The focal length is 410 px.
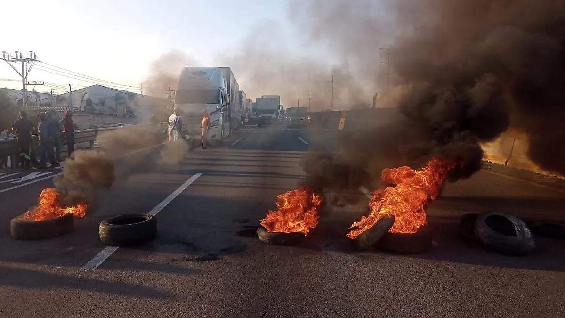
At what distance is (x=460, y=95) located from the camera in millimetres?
6711

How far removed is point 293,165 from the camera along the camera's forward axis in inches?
566

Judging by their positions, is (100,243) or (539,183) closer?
(100,243)

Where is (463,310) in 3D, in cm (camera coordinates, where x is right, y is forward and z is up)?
(164, 371, -137)

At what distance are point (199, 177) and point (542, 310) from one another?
9.13 m

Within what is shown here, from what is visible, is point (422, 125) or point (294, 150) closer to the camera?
point (422, 125)

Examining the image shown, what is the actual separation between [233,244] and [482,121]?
4418 millimetres

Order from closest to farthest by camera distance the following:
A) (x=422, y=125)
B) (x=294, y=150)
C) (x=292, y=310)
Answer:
(x=292, y=310)
(x=422, y=125)
(x=294, y=150)

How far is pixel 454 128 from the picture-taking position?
21.9 feet

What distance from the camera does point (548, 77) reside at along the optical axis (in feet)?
23.7

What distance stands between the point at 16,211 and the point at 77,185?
1.65m

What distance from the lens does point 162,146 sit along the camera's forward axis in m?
20.8

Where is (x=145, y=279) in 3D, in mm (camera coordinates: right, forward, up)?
(-1461, 4371, -1288)

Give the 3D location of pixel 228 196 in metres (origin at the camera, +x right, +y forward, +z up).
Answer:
(-1.18, 8.95, -0.81)

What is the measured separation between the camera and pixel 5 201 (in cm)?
838

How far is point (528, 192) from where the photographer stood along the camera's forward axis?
374 inches

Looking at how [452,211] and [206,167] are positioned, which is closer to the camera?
[452,211]

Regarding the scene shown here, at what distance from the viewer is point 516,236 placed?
5395 mm

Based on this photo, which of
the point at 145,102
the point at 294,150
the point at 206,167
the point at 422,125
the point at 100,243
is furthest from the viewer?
the point at 145,102

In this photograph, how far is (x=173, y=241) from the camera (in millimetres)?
5707

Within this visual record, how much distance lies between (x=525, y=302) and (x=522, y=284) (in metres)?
0.50

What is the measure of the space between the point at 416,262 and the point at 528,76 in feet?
14.6

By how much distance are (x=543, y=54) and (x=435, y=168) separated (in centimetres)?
303
